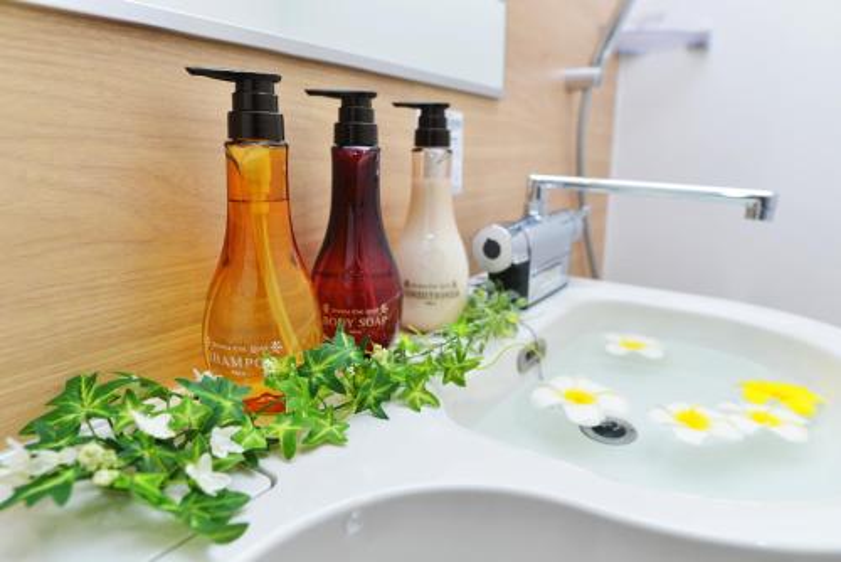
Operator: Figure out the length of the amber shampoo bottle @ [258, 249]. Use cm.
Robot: 23.1 centimeters.
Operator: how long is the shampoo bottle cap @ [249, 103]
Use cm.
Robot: 7.5 centimeters.
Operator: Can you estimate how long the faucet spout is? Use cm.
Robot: 24.7 centimeters.
